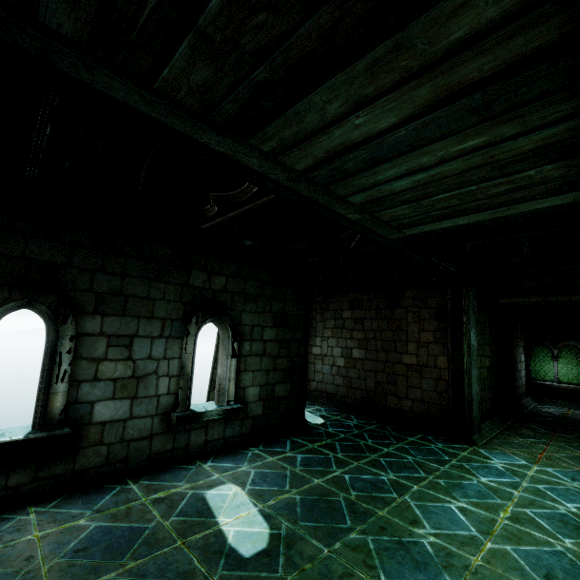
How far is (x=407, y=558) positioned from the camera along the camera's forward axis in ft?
11.6

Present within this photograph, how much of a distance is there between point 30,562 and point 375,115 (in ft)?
18.4

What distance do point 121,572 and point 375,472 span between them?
14.3 ft

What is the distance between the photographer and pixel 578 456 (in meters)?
7.13

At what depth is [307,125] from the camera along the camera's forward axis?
2.69 m

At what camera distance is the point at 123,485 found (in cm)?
495

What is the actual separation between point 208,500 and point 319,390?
7.72 m

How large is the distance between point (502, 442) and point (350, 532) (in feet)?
20.7

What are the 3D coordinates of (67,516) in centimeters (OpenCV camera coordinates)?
(-296, 302, 408)

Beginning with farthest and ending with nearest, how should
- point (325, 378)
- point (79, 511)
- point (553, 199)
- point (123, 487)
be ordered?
point (325, 378) > point (123, 487) > point (79, 511) > point (553, 199)

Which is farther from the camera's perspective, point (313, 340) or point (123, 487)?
point (313, 340)

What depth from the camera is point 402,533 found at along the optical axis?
157 inches

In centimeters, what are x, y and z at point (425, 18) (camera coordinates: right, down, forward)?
(78, -155, 174)

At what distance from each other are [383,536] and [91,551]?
3502mm

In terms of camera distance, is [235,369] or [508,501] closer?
[508,501]

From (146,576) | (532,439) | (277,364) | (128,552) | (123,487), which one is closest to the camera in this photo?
(146,576)

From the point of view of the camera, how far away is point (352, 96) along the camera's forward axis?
2.33 m

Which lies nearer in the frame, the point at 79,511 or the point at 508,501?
the point at 79,511

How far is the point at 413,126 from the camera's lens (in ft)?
8.58

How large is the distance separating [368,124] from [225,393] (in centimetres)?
584

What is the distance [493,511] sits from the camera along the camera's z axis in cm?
463

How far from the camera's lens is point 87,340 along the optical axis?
16.5 ft

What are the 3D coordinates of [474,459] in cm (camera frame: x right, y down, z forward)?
(412, 379, 667)
